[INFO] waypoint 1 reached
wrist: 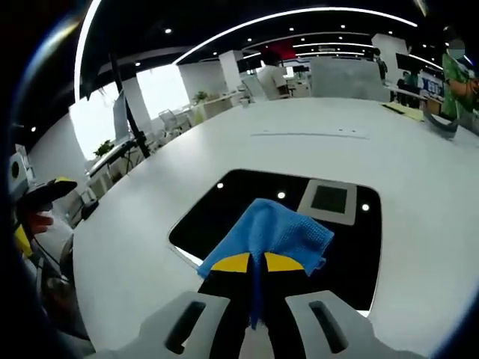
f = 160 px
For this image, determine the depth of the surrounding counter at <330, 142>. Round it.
28 centimeters

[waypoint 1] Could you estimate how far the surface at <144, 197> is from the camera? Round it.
29 centimeters

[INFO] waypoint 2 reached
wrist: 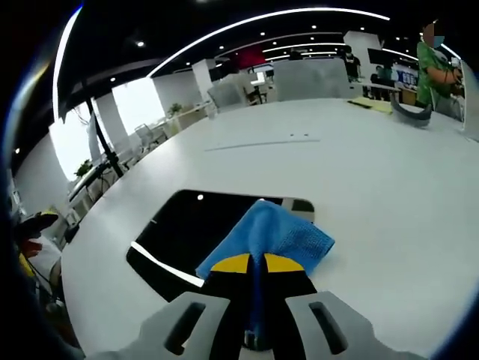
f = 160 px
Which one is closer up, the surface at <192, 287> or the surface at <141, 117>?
The surface at <192, 287>

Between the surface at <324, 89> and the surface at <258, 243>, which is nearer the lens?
The surface at <258, 243>

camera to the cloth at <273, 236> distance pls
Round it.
12 centimeters

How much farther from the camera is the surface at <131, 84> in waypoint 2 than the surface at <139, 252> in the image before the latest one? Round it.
297 centimeters

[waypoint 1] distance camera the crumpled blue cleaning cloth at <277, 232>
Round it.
12 centimeters

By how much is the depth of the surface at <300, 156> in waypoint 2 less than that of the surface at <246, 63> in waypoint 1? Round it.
266 centimeters

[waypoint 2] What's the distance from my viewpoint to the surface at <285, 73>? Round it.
74 centimeters

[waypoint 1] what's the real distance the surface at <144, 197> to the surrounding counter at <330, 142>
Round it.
41 centimeters

